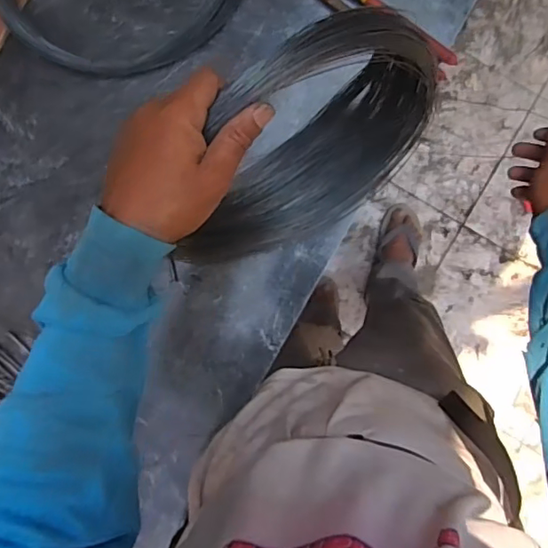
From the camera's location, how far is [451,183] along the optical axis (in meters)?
1.341

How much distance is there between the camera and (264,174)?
593 mm

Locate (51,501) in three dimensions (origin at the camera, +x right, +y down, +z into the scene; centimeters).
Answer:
(-13.1, 13.1, 33.9)

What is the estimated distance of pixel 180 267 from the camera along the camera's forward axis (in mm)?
606

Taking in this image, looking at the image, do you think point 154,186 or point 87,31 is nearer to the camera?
point 154,186

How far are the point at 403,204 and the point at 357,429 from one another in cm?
93.4

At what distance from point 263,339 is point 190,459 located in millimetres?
152

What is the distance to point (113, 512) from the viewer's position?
0.379 m

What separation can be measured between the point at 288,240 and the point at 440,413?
0.249m

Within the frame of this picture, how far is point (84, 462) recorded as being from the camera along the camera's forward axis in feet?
1.140

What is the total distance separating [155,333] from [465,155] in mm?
1032

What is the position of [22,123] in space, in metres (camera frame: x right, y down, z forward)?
(-0.293, -0.178, 0.600)

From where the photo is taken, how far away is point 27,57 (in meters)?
0.587

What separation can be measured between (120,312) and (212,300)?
0.293 m

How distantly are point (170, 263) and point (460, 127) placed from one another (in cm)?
100.6

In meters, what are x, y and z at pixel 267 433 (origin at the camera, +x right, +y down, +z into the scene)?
(-0.006, 0.148, 0.536)

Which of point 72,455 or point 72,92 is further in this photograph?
point 72,92

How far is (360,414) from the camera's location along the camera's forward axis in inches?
19.81

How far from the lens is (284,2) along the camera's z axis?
0.576m

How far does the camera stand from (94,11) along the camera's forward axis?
0.588 metres

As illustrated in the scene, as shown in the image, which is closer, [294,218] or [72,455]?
[72,455]
